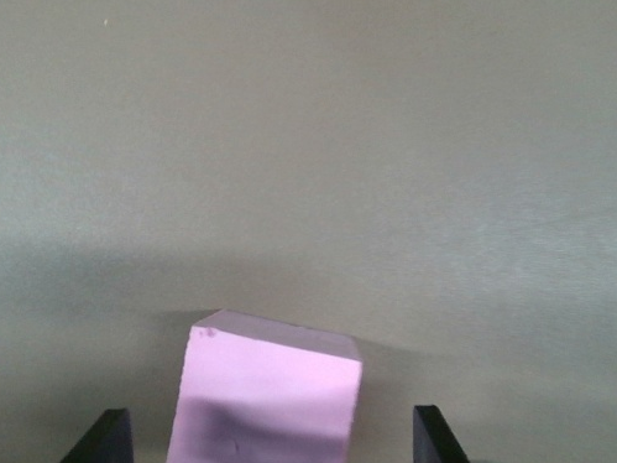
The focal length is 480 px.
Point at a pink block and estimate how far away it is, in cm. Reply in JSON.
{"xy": [268, 391], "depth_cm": 17.2}
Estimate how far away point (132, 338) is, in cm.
23.0
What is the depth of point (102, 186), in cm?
23.5
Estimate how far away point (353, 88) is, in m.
0.234
